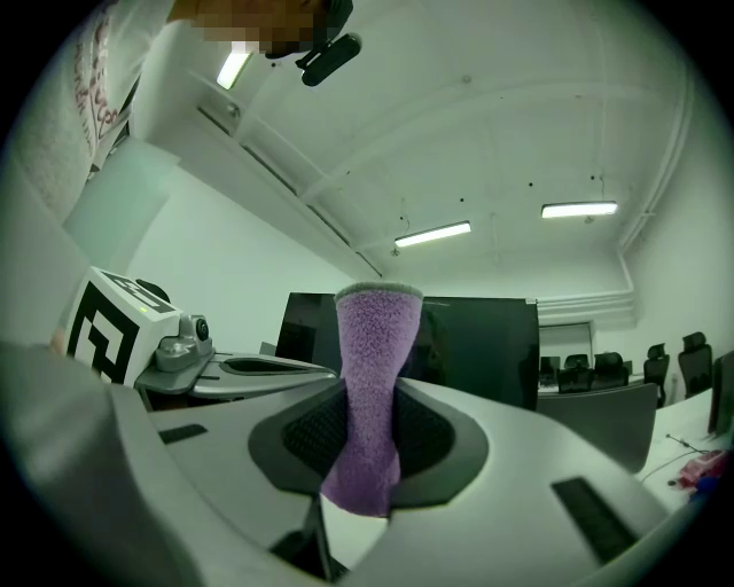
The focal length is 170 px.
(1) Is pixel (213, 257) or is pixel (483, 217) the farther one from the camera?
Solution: pixel (483, 217)
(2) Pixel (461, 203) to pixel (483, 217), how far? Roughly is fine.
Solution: 0.4 m
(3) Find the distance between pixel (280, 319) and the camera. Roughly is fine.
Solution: 2.3 m
